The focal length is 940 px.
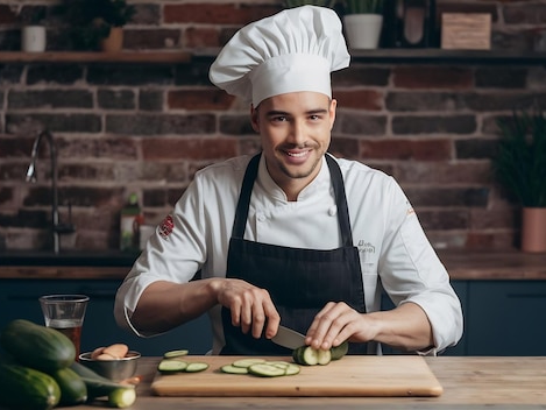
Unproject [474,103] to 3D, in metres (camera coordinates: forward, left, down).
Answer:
(3.93, -0.84, -0.43)

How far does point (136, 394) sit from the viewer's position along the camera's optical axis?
5.77 feet

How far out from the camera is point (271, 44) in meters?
2.37

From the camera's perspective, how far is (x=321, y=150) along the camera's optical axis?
236 centimetres

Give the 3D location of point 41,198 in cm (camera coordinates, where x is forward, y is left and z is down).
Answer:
(396, 97, -3)

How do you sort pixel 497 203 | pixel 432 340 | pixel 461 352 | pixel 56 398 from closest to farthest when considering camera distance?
pixel 56 398, pixel 432 340, pixel 461 352, pixel 497 203

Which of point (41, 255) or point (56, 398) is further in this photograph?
point (41, 255)

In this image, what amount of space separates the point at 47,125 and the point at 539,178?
80.1 inches

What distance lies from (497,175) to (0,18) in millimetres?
2172

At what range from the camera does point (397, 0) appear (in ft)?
12.4

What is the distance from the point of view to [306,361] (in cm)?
188

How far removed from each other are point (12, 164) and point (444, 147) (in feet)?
5.92

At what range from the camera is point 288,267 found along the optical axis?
7.94 ft

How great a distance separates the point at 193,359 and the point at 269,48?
2.80ft

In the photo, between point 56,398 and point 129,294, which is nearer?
point 56,398

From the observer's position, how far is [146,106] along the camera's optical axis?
3.93 metres

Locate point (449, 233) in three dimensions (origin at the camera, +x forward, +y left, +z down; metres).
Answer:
(3.97, -0.75, 0.12)

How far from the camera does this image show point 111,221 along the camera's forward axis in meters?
3.96

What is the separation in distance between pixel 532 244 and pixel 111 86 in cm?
185

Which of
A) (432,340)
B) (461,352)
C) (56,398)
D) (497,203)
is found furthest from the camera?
(497,203)

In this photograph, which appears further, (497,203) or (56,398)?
(497,203)

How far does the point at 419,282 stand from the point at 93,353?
0.93 meters

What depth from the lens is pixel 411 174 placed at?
3.94 metres
